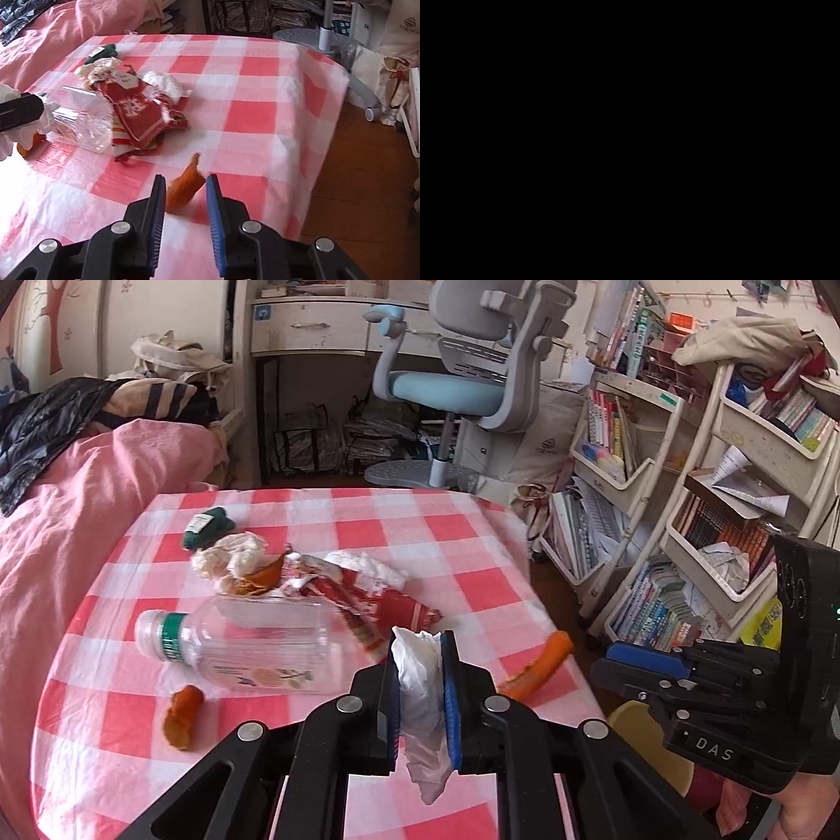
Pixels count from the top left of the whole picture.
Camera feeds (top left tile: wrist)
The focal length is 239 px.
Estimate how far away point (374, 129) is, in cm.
68.9
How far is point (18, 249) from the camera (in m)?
0.18
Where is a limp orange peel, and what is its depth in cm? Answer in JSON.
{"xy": [184, 188], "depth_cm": 16.4}
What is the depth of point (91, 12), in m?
0.61
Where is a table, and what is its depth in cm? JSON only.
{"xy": [263, 112], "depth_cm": 26.2}
